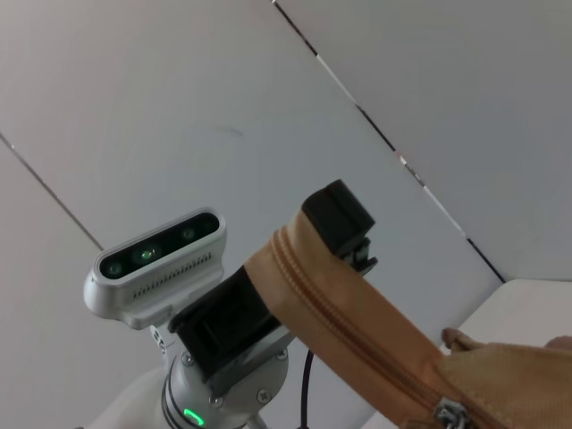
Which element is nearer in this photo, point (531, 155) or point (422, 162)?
point (531, 155)

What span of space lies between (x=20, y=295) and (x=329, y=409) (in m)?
0.435

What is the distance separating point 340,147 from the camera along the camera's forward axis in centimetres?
76.8

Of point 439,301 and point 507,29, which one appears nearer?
point 507,29

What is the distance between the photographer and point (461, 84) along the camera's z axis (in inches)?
24.31

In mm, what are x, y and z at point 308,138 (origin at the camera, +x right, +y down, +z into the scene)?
(24, -109, 759)

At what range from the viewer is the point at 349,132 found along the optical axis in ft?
2.526

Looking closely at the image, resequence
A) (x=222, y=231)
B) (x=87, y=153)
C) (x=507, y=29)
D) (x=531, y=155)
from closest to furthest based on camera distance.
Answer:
(x=222, y=231), (x=507, y=29), (x=531, y=155), (x=87, y=153)

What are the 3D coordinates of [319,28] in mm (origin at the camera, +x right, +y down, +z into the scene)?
(37, -255, 739)

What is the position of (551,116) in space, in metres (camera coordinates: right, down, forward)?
(0.265, -0.101, 0.558)

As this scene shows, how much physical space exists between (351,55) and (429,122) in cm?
13.8

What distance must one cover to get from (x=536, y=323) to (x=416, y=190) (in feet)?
0.794

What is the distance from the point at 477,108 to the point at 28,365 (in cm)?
62.9

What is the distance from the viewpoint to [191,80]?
0.730 meters

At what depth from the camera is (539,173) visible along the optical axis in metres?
0.622

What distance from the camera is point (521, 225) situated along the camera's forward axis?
0.702m

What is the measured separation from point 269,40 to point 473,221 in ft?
1.253

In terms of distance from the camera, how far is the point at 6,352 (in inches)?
26.77

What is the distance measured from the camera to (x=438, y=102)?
2.178ft

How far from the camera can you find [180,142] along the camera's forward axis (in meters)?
0.725

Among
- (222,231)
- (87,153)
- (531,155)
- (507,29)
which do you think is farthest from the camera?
(87,153)

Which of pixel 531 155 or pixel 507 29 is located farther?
pixel 531 155

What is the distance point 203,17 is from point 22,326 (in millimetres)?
463
